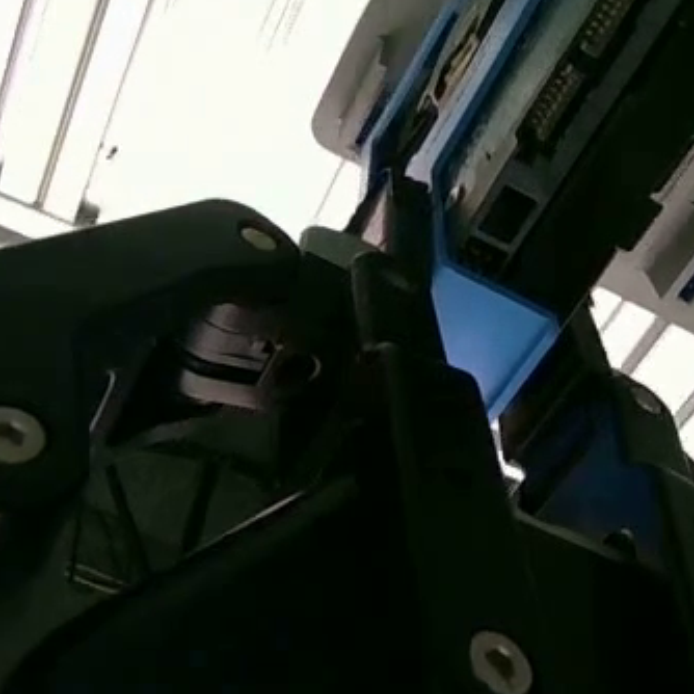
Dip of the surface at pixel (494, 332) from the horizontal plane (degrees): 2
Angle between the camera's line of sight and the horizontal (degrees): 58
